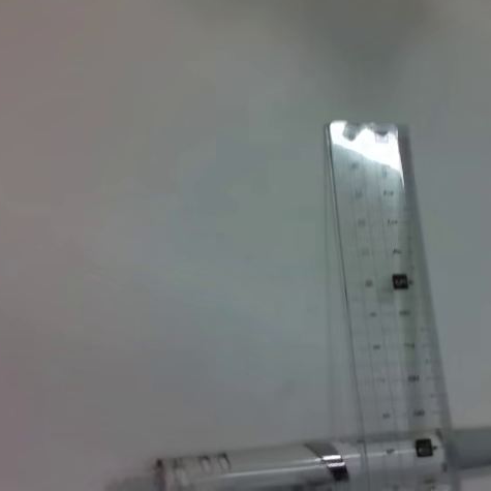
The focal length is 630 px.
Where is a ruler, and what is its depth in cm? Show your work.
Position in the image: (396, 357)
Edges: (345, 311), (432, 300)
Apparent span = sqrt((432 - 345)**2 + (311 - 300)**2) = 88 px
Actual span ~ 3.1 cm
Depth = focal length * actual span / apparent span = 630 * 3.1 / 88 = 22.2 cm
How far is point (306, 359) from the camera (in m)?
0.200
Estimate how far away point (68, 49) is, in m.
0.198
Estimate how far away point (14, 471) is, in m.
0.174
